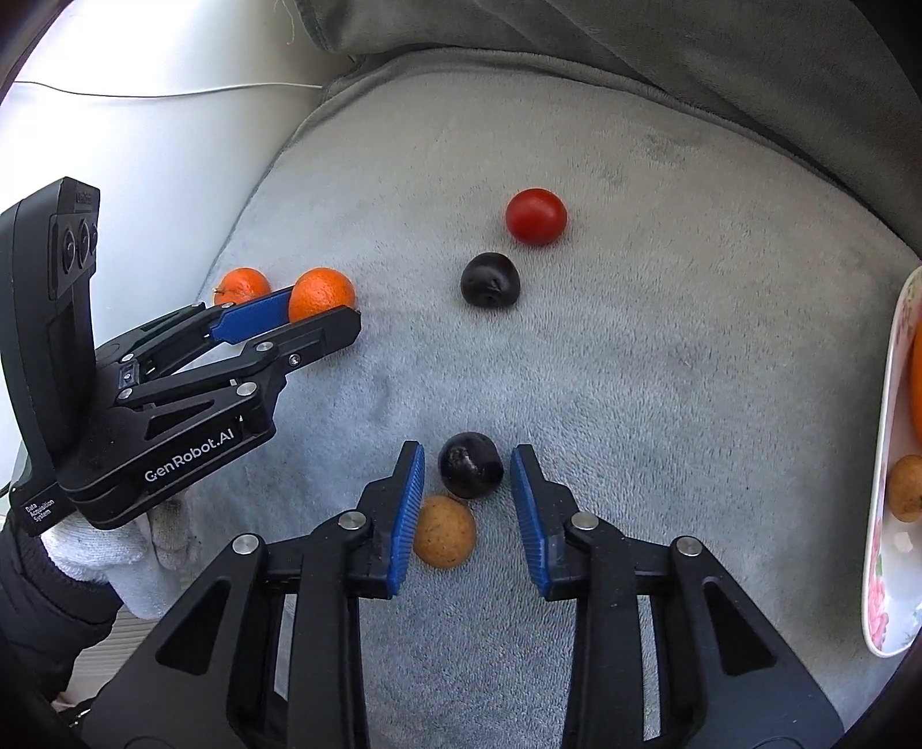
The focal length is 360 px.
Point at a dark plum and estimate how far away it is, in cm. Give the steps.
Location: (470, 464)
Edge pixels: (456, 434), (483, 497)
Size in the image = sqrt((483 - 456)^2 + (497 - 434)^2) = 69 px
Actual size: about 2.4 cm
Distance = focal length * actual size / size in the image = 360 * 2.4 / 69 = 12.5 cm
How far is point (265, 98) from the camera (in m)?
0.214
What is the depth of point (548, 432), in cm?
12.5
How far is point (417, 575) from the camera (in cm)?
12.7
